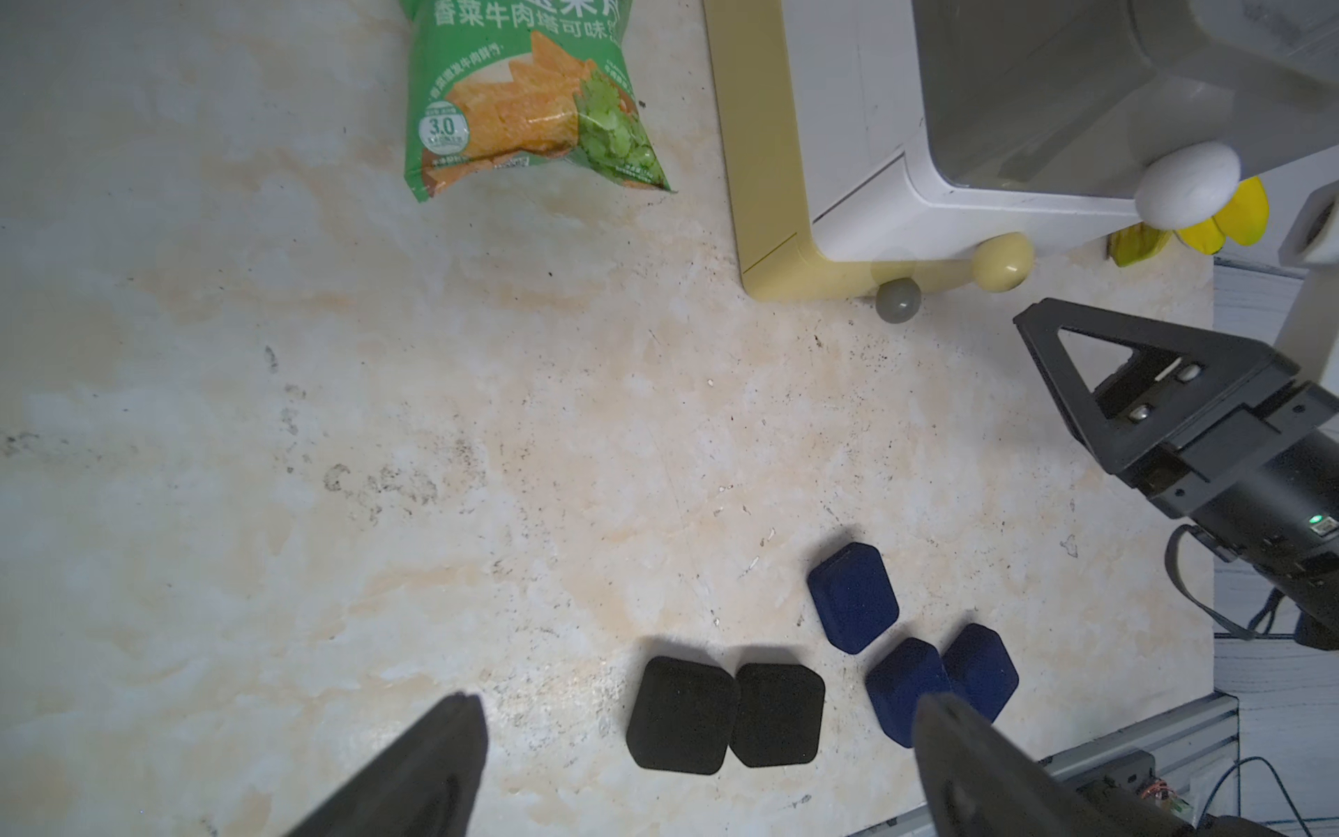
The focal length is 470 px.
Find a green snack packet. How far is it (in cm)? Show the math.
Position in the image: (518, 71)
Endpoints: (409, 100), (631, 90)
Size in pixels = sqrt((631 - 409)**2 + (100 - 90)**2) = 222 px
Actual size ~ 9.8 cm
Distance from the camera = focal length * actual size / size in pixels = 470 * 9.8 / 222 = 20.7 cm
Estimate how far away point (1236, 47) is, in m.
0.125
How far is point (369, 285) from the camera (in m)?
0.227
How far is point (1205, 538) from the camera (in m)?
0.229
